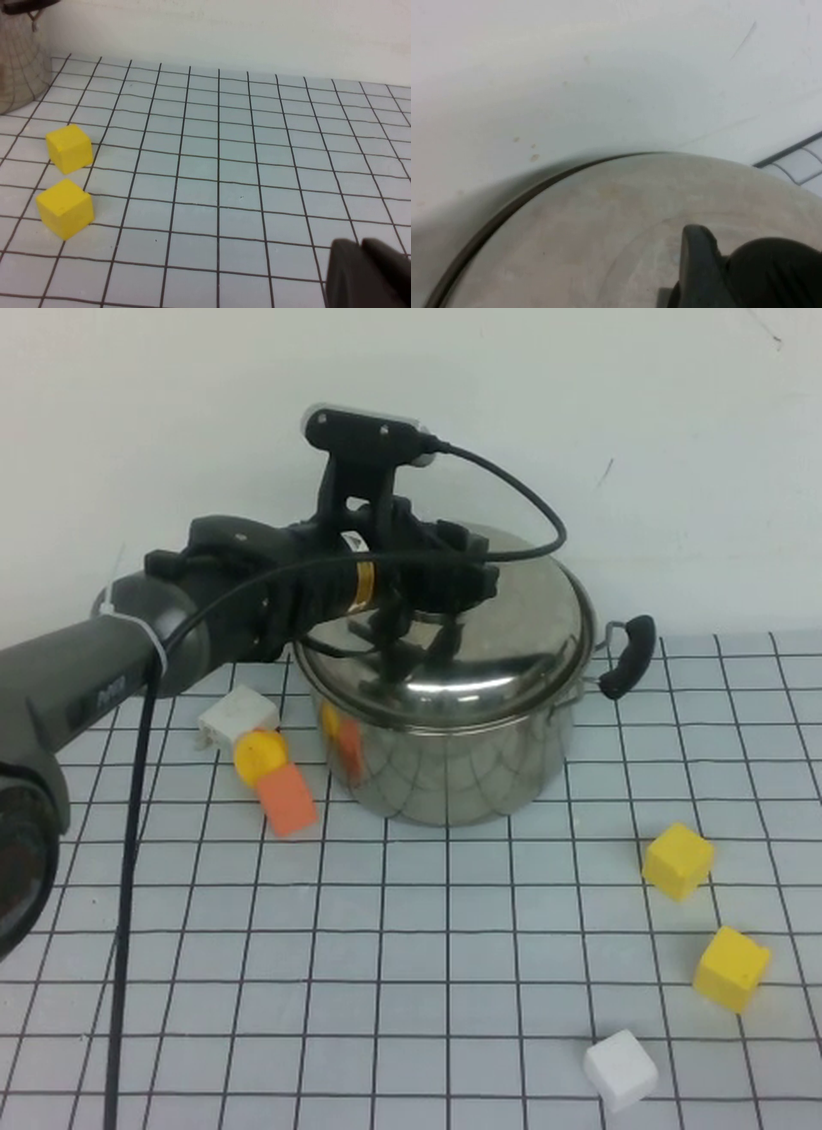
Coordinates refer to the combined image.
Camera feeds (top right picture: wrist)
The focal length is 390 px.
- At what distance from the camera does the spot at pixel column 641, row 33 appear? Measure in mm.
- The camera is 200mm from the spot at pixel column 641, row 33.
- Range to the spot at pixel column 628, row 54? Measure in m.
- 0.203m from the camera.
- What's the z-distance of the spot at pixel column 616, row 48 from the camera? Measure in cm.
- I'd say 19.7cm.
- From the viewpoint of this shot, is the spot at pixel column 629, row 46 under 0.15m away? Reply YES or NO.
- NO
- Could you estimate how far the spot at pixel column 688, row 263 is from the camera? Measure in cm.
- 9.0cm from the camera.
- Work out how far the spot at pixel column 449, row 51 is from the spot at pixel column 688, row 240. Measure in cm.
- Somewhere around 11.8cm.
